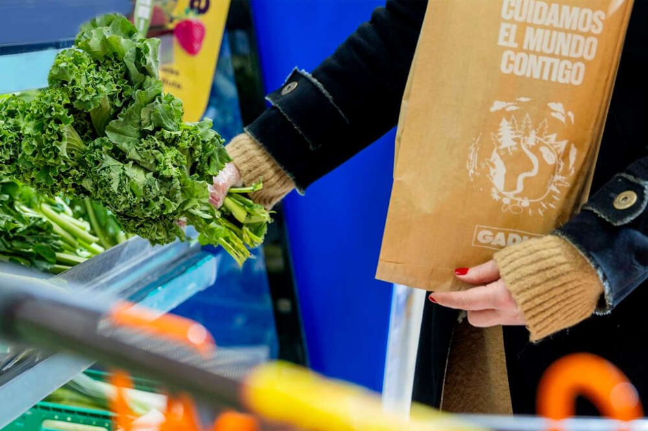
* **which farther the beige knit sweater cuff at (549, 283) or the vegetable stem at (67, 225):** the vegetable stem
* **the beige knit sweater cuff at (549, 283) breadth:** 10.3 cm
